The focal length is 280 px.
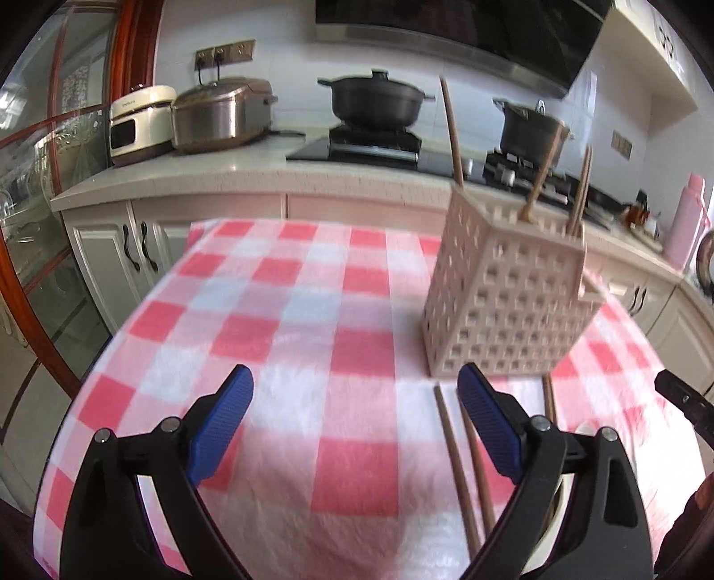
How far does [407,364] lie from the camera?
24.1cm

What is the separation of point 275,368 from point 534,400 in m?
0.245

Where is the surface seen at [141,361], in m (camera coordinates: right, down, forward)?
(-0.209, 0.066, 0.201)

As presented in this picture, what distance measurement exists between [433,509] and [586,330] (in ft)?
1.128

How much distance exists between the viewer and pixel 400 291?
0.329 metres

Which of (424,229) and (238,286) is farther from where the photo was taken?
(424,229)

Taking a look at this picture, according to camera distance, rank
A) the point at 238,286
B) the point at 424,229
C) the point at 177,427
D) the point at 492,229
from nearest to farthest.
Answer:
1. the point at 177,427
2. the point at 492,229
3. the point at 238,286
4. the point at 424,229

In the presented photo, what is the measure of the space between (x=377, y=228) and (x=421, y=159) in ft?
0.911

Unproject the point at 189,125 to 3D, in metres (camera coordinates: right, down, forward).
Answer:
(-0.421, -0.426, 0.504)

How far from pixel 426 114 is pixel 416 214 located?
645 mm

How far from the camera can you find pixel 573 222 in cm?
19.8

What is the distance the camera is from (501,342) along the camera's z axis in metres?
0.197

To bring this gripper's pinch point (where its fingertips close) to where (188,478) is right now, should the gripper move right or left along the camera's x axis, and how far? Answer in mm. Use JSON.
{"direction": "left", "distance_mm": 42}

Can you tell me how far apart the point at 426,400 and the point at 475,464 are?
0.069 m

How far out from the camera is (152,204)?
0.442m

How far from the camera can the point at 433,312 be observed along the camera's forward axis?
242mm

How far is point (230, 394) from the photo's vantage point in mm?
91

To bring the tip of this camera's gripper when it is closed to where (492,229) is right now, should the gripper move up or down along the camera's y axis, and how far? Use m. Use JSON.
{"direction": "up", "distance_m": 0.071}

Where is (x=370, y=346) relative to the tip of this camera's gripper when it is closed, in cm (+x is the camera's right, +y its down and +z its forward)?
(1.4, 1.5, 12.5)

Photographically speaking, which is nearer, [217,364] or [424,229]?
[217,364]

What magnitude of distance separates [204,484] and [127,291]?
730mm

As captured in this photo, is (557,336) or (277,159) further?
(277,159)

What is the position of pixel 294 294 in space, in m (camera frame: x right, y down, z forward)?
(-0.070, 0.001, 0.307)

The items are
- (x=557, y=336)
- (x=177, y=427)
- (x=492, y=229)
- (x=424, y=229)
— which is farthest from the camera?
(x=424, y=229)

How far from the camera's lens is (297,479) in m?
0.150

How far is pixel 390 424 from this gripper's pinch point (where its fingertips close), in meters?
0.093

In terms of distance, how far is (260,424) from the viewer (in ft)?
0.592
